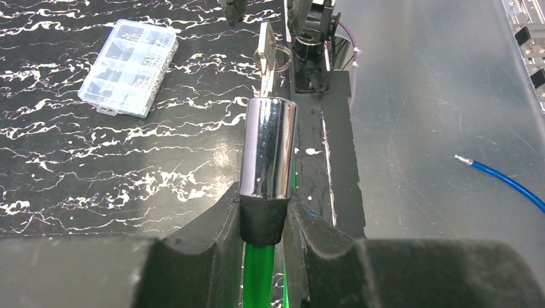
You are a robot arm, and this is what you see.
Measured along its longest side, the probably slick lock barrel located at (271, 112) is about 2 in.
